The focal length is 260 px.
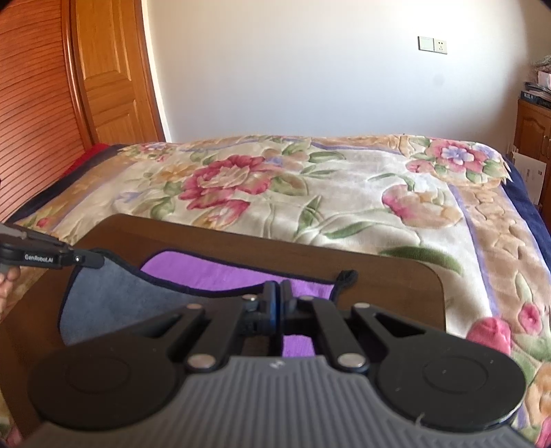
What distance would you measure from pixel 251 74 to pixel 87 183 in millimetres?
1150

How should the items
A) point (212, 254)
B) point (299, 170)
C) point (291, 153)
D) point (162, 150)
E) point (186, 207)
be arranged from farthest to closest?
point (162, 150)
point (291, 153)
point (299, 170)
point (186, 207)
point (212, 254)

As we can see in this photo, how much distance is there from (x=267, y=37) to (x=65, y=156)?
1.23 m

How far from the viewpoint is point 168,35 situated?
4.340 feet

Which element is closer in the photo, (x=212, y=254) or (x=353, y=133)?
(x=212, y=254)

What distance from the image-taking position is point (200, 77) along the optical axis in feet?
4.80

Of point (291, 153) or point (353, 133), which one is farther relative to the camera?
point (353, 133)

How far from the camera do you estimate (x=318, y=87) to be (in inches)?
50.18

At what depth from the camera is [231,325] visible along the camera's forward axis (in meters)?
0.07

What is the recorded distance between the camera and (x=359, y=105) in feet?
4.10

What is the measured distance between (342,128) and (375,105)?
241mm

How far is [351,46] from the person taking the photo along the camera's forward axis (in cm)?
107.8

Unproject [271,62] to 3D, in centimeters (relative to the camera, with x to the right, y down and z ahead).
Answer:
(-3.9, -96.3, 127.9)

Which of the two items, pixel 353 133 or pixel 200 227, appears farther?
pixel 353 133

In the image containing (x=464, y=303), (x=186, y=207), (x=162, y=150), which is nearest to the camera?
(x=464, y=303)

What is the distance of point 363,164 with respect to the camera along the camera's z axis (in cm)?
57.9

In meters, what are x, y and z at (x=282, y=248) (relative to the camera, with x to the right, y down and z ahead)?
(0.007, 0.030, 0.352)

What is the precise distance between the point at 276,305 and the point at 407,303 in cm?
21.3

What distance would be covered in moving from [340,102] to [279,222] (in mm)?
1154

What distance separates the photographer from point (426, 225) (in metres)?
0.36

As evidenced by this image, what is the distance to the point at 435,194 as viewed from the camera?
1.449 ft

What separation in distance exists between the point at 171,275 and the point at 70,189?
648 millimetres

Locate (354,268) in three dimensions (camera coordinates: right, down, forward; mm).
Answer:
(95, 52, 304)
